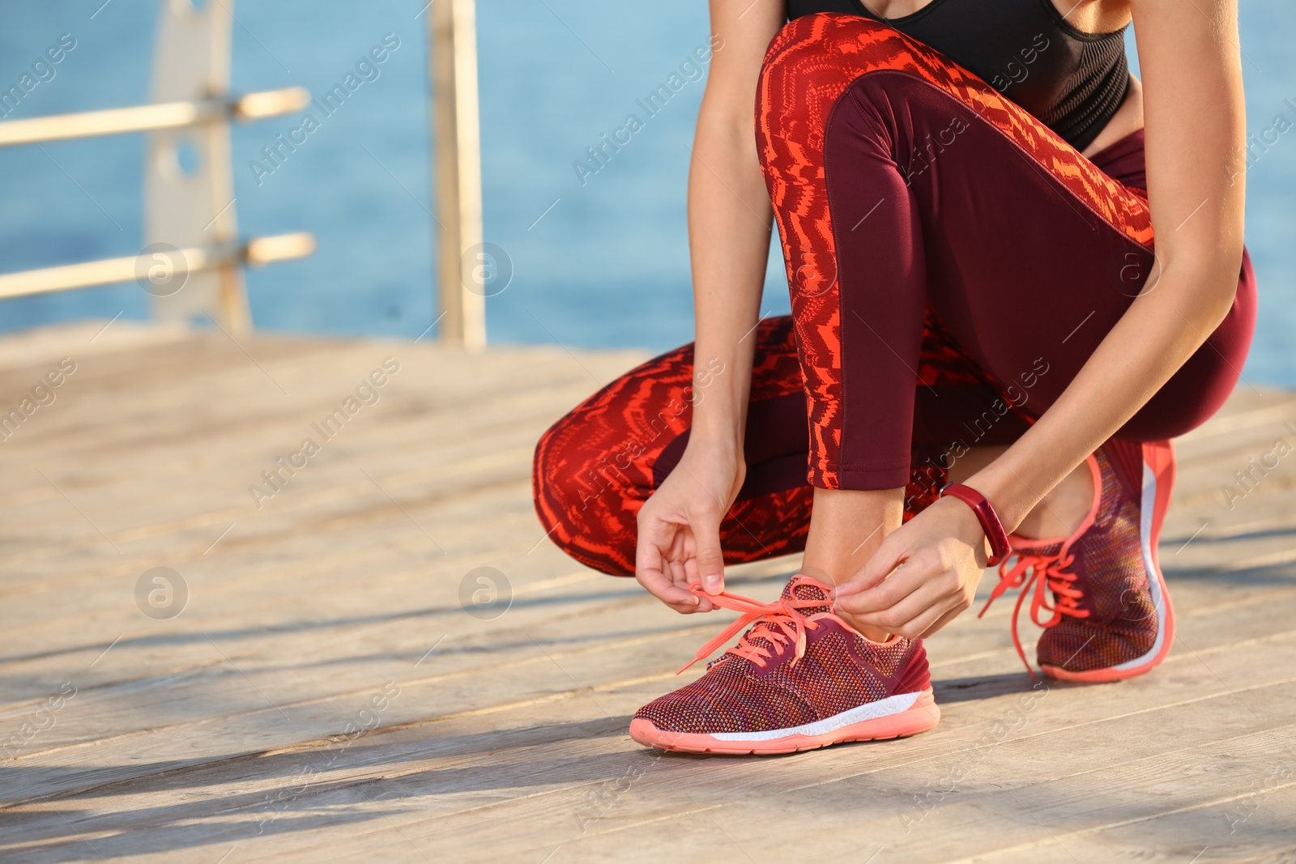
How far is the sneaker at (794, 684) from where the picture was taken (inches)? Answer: 71 in.
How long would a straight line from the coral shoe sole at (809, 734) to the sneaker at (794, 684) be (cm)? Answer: 4 cm.
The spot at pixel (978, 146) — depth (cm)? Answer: 180 cm.
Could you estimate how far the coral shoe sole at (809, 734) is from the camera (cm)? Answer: 181 cm.
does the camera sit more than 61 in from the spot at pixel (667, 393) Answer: Yes.
